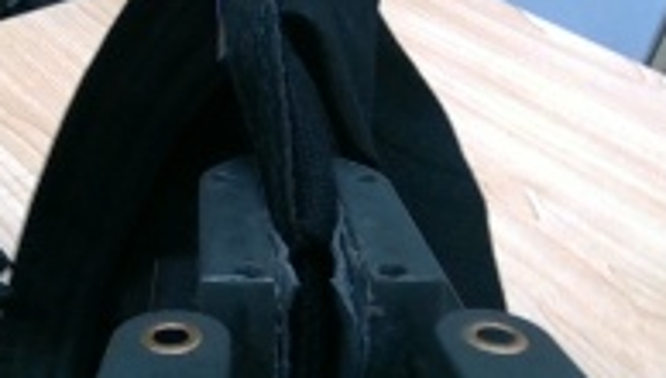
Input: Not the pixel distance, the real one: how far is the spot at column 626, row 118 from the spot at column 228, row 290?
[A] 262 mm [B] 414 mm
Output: B
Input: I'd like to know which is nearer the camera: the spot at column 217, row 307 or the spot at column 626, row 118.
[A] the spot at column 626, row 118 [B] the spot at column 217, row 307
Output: B
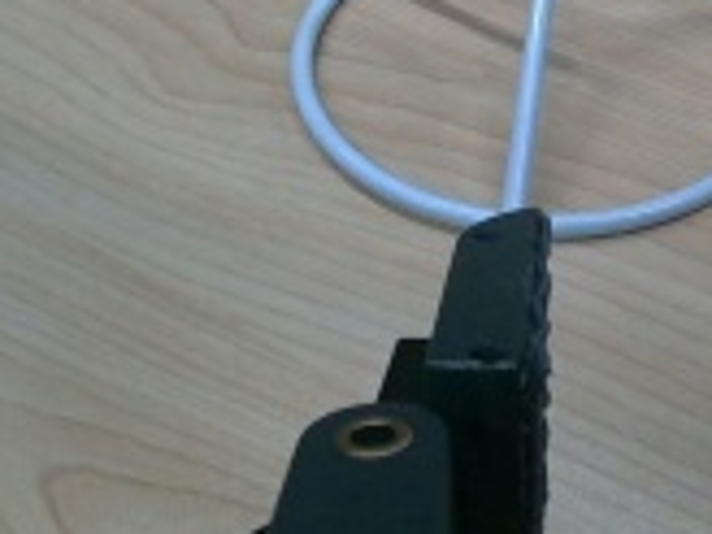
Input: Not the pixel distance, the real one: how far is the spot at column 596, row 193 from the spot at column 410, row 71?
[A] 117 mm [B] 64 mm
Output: B
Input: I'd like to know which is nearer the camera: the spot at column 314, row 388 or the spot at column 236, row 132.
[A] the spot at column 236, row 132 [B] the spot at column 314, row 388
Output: B
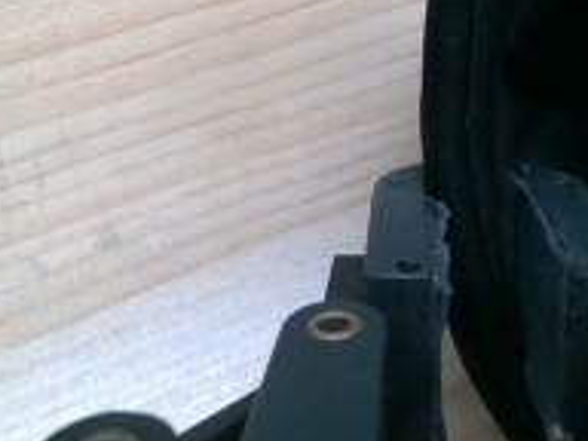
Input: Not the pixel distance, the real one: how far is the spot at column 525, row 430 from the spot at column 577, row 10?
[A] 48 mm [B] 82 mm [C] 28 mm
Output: B
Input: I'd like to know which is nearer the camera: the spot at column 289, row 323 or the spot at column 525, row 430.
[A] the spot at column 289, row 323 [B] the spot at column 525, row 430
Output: A
